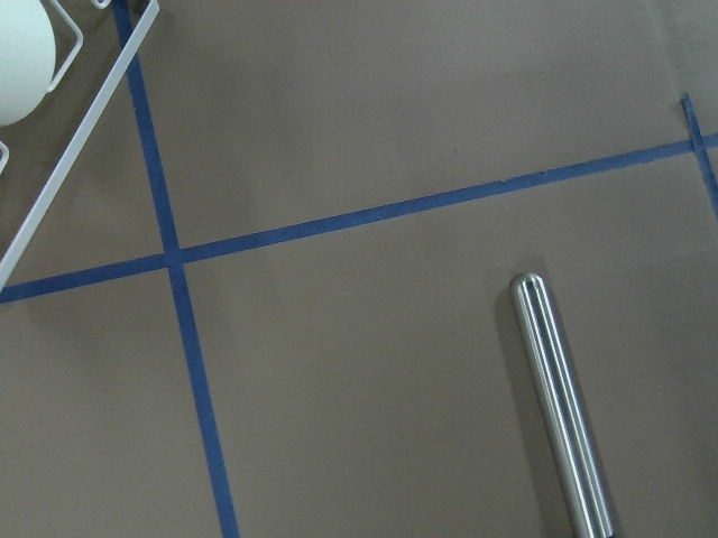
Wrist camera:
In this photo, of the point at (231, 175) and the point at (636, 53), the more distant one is the point at (636, 53).
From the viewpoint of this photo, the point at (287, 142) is 35.5 centimetres away.
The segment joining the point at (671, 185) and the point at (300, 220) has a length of 28.1 centimetres.
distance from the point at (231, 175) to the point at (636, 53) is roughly 32.3 centimetres
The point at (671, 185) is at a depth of 39.4 centimetres.
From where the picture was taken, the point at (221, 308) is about 33.7 centimetres away.
